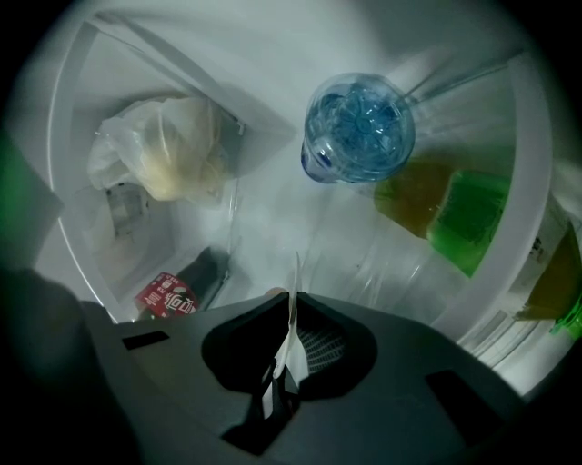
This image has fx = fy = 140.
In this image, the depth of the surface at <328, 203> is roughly 291 mm.
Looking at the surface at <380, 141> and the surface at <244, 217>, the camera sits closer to the surface at <380, 141>.
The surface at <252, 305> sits 82 mm from the camera.
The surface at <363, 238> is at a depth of 312 mm.
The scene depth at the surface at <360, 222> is 298 mm.
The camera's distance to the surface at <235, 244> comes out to 346 mm.
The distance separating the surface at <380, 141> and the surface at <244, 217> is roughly 301 mm.
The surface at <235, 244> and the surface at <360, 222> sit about 314 mm from each other.
